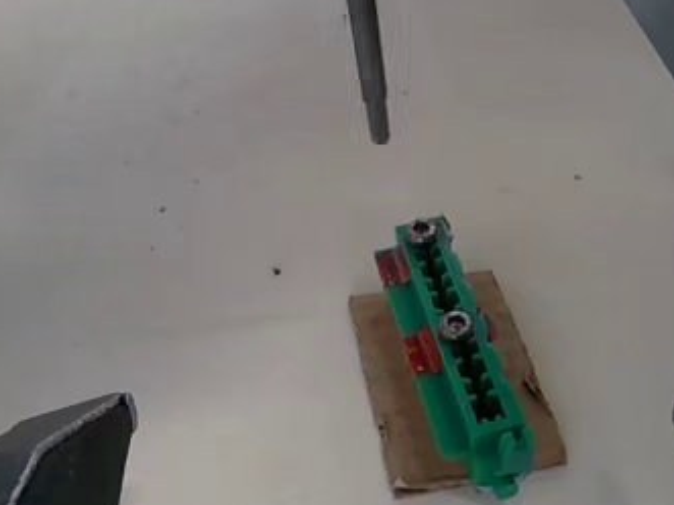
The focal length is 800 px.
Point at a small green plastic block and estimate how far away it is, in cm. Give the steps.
Pixel: (471, 402)
Endpoints: (417, 376), (492, 346)
Apparent span = √((492 - 417)² + (376 - 346)²) = 81 px
Real span ≈ 1.3 cm
Distance from the camera = focal length × real span / apparent span = 800 × 1.3 / 81 = 12.8 cm
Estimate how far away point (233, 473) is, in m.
0.13
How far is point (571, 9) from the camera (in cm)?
19.6
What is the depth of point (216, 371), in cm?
14.3
